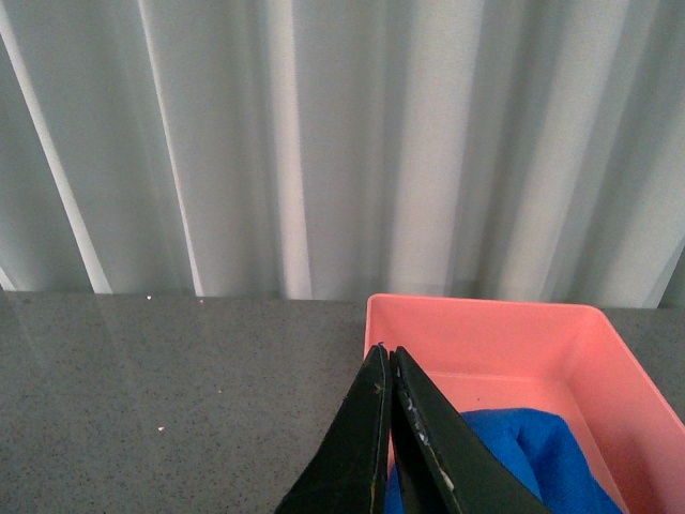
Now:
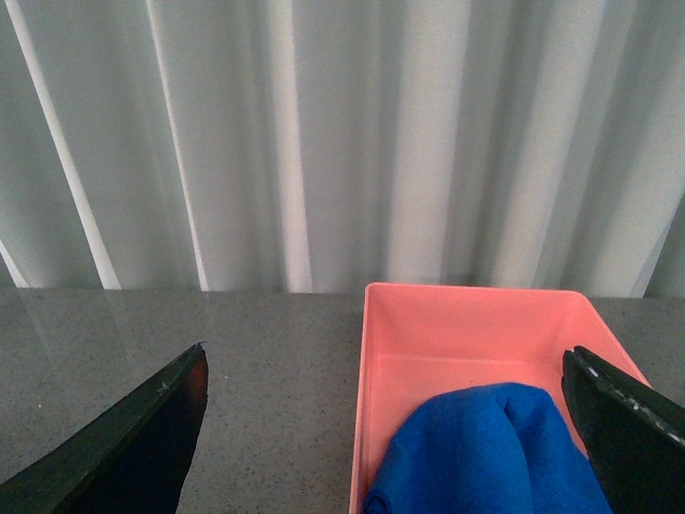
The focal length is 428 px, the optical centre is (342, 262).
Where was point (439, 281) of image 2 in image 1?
[444, 289]
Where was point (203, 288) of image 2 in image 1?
[198, 293]
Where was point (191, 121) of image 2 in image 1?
[184, 119]
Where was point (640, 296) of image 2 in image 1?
[654, 306]
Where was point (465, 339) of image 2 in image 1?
[472, 354]
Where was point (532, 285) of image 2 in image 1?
[542, 294]
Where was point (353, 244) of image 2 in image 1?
[355, 249]
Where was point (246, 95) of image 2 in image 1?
[243, 92]
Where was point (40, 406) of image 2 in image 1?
[21, 422]
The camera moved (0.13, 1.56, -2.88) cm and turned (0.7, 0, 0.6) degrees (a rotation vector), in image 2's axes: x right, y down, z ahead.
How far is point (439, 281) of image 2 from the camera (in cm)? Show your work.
Same point in image 1: (444, 289)
Lens distortion: small
Corrected for the turn = (444, 289) rotated by (-0.7, 0, -0.6) degrees = (444, 293)
Parallax in y = 293 - 281 = 12 px
Pixels from centre = 293 - 262 = 31 px
Depth = (focal length * move down - pixels from centre * move ahead) / parallax = (428 * 1.56 - 31 * (-2.88)) / 12 = (667.68 - (-89.28)) / 12 = 756.96 / 12 = 63.1 cm
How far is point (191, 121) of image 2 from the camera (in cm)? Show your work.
Same point in image 1: (184, 119)
Lens distortion: small
Corrected for the turn = (184, 119) rotated by (-0.7, 0, -0.6) degrees = (183, 126)
Parallax in x = 183 - 191 = -8 px, too small to triangulate
Estimated depth: about 53.8 cm
